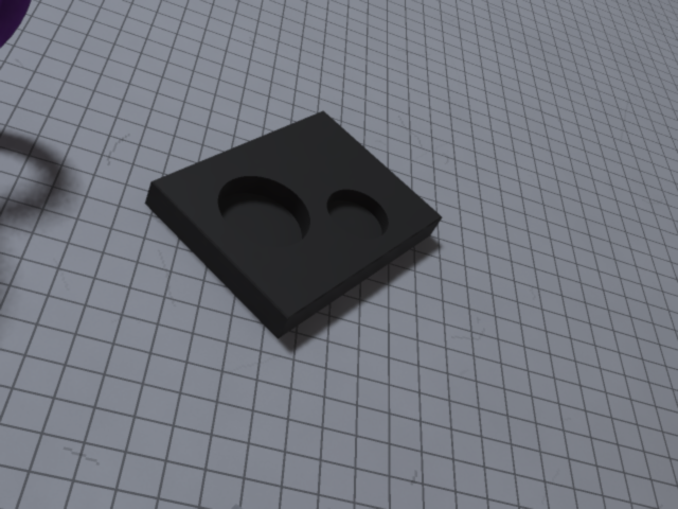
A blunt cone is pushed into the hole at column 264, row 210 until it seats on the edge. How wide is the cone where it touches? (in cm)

About 3.4 cm

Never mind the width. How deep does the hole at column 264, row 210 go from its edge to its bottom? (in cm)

About 0.9 cm

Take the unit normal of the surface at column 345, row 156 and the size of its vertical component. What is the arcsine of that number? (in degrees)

About 90°

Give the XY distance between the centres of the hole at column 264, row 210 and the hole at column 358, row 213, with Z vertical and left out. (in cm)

About 3.8 cm

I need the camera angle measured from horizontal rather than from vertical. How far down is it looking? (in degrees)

About 43°

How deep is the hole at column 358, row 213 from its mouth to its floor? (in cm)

About 0.6 cm

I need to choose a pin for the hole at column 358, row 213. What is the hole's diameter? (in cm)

About 2.5 cm

